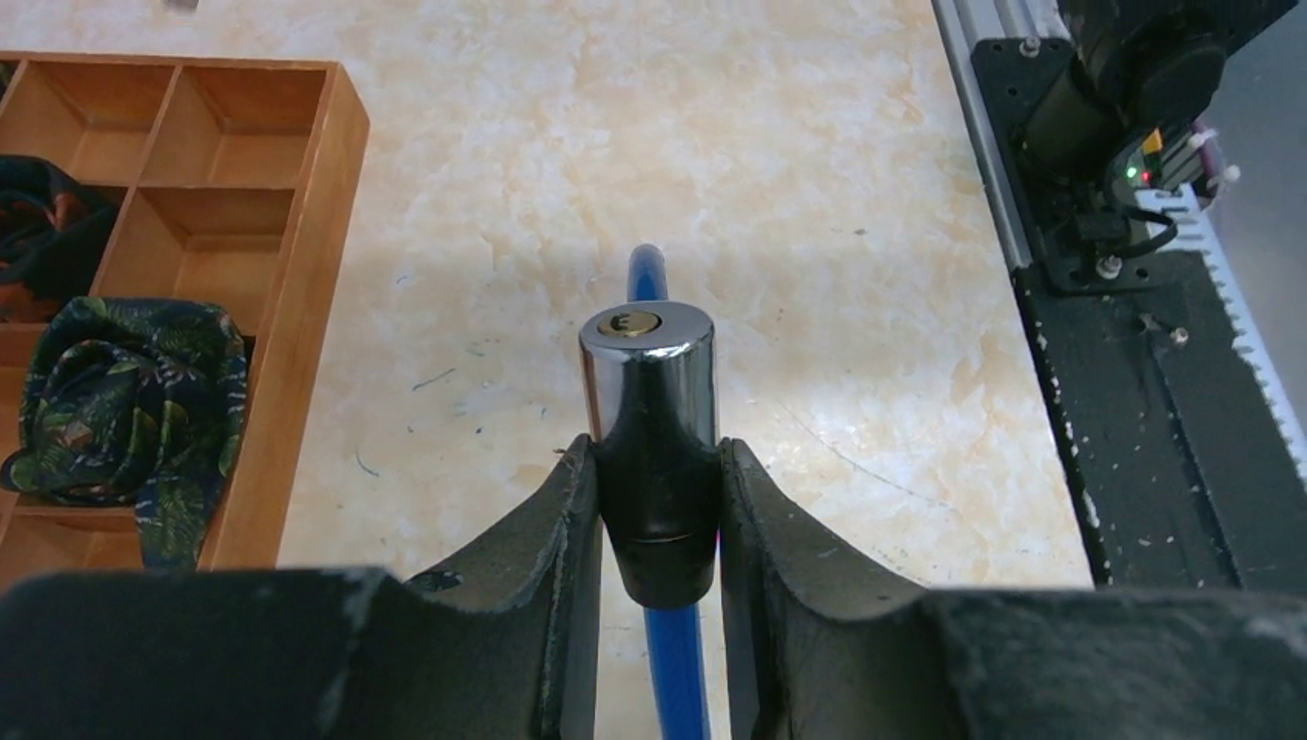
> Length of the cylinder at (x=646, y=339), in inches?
around 2.3 in
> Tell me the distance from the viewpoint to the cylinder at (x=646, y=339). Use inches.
The cylinder at (x=646, y=339) sits about 4.4 in away.
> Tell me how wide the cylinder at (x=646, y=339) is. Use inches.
The cylinder at (x=646, y=339): about 0.9 in.
